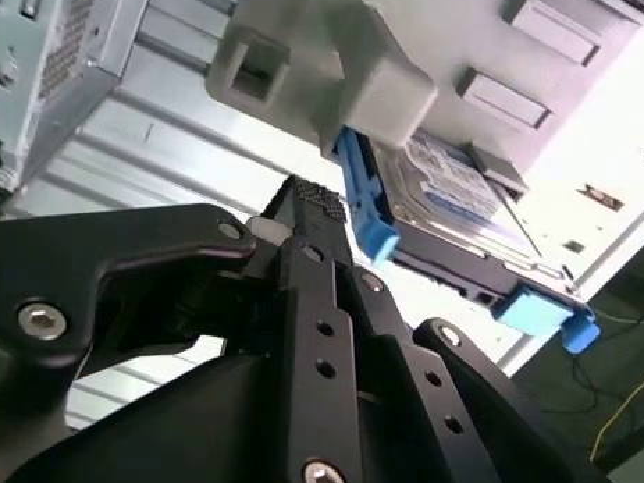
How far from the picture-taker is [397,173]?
0.268m

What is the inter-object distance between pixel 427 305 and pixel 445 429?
37.7cm

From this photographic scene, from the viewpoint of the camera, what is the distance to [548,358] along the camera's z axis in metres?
1.620

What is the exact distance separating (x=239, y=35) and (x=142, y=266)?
0.856ft

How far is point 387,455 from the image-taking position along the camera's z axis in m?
0.083

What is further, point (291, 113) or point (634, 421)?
point (634, 421)

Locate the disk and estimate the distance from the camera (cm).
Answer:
[461,198], 28.6 cm

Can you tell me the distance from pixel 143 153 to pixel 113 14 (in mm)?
96

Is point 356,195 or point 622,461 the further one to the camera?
point 622,461

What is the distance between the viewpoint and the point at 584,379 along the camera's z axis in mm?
1665

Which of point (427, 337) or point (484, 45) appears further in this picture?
point (484, 45)

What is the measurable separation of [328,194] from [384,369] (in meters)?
0.076

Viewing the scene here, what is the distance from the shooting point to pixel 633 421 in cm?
176.5

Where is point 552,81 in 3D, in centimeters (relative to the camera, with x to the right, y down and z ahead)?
(14.0, -9.7, 34.9)

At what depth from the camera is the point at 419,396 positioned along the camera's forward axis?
0.089 m

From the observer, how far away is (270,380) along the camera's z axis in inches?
3.26

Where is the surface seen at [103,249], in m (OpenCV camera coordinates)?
(-0.035, 0.001, 0.086)

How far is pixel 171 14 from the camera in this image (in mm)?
325
